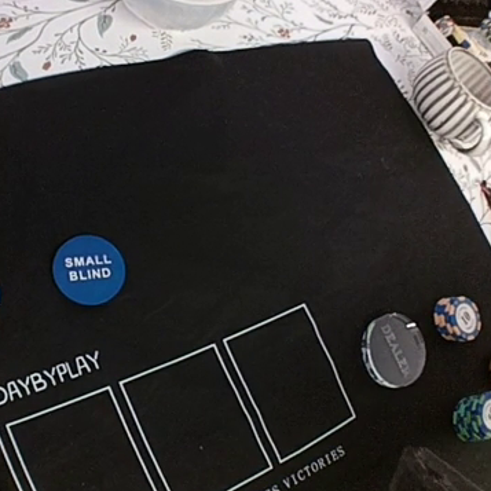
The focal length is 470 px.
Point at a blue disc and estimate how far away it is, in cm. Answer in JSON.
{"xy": [87, 264], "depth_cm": 30.6}
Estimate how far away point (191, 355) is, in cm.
30.5
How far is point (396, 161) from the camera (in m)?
0.432
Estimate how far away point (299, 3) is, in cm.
49.3
